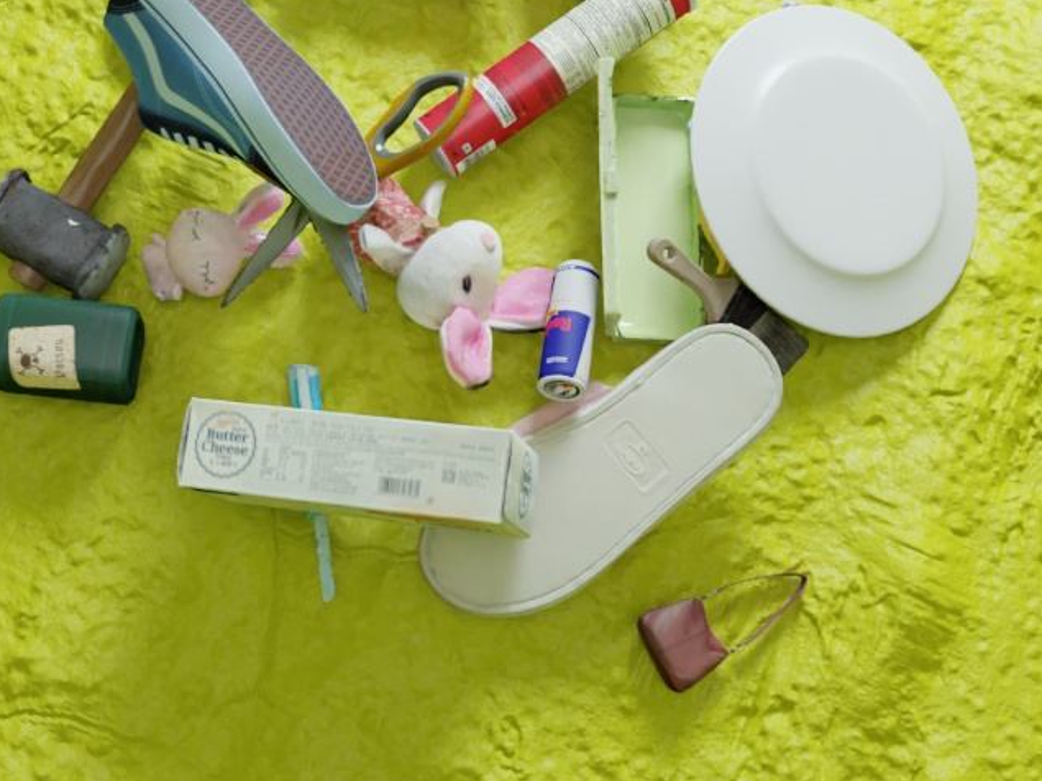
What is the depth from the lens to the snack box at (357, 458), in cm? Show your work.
Opposite edges: (179, 443), (535, 486)
Physical span across the line of sight ≈ 22.4 cm
Span in the image = √((535 − 179)² + (486 − 443)²) = 359 px
Focal length ≈ 1510 px
Distance from the camera = focal length × physical span ÷ span in the image = 1510 × 22.4 ÷ 359 = 94.2 cm
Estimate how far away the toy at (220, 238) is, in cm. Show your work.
Opposite edges: (151, 290), (297, 238)
Physical span across the line of sight ≈ 10.7 cm
Span in the image = √((297 − 151)² + (290 − 238)²) = 155 px
Distance from the camera = focal length × physical span ÷ span in the image = 1510 × 10.7 ÷ 155 = 104.2 cm
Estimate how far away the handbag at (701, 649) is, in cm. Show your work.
Opposite edges: (650, 658), (808, 580)
Physical span across the line of sight ≈ 11.7 cm
Span in the image = √((808 − 650)² + (658 − 580)²) = 176 px
Distance from the camera = focal length × physical span ÷ span in the image = 1510 × 11.7 ÷ 176 = 100.4 cm
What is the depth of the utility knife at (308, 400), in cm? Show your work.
Opposite edges: (300, 363), (333, 598)
Physical span across the line of sight ≈ 15.9 cm
Span in the image = √((333 − 300)² + (598 − 363)²) = 237 px
Distance from the camera = focal length × physical span ÷ span in the image = 1510 × 15.9 ÷ 237 = 101.3 cm
